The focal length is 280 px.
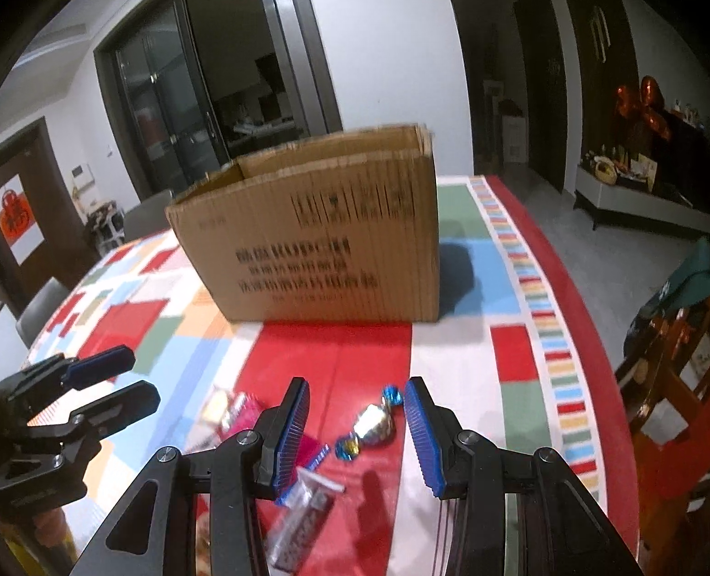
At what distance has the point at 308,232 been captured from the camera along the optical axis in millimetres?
202

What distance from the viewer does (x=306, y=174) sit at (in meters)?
0.171

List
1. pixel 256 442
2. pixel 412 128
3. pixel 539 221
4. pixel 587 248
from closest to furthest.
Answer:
pixel 256 442, pixel 412 128, pixel 587 248, pixel 539 221

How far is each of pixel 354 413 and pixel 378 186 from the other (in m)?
0.160

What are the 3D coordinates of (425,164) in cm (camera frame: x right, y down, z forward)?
(4.2, -7.5, 15.6)

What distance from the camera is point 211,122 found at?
1.290 m

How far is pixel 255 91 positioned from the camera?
2959 mm

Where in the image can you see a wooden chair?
(672,359)

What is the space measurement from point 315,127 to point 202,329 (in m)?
1.397

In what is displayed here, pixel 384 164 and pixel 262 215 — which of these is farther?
pixel 262 215

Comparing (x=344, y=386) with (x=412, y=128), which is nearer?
(x=344, y=386)

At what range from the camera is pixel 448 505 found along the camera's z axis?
12.8cm

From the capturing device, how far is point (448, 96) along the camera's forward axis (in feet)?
3.265

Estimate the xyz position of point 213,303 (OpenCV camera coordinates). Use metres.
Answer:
(-0.193, 0.019, 0.350)

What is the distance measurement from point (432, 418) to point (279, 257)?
0.178 meters

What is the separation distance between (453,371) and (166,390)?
29.0 cm

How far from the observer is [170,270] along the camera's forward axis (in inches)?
18.93

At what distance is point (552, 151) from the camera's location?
2004mm
